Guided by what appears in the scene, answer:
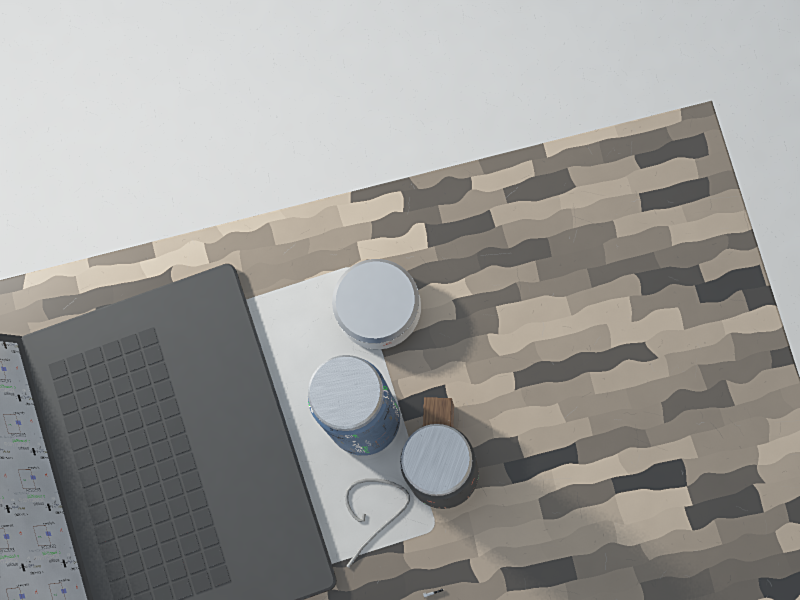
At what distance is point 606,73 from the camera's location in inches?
93.00

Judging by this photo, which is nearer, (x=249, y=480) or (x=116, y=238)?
(x=249, y=480)

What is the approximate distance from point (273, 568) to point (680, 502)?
0.389 metres

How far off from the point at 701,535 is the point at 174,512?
500 millimetres

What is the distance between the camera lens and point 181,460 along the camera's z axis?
53.95 inches

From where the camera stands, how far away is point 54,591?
1.303 metres

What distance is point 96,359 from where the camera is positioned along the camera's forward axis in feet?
4.606

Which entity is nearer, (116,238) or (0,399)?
(0,399)

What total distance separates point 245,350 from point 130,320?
122 millimetres

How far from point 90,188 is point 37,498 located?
113.8 cm

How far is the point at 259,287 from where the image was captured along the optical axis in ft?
4.662

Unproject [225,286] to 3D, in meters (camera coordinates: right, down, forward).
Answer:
(-0.174, -0.013, 1.412)

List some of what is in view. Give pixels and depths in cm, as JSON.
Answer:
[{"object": "jar", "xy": [439, 466], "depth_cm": 125.7}, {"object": "can", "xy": [376, 304], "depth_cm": 136.9}]

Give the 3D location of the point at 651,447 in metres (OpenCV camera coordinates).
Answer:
(0.239, 0.140, 1.345)

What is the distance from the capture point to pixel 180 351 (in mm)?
1399

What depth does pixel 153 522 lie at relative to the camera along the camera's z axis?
1.358 metres

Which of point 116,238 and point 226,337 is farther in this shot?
point 116,238

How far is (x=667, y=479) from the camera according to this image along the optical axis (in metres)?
1.336
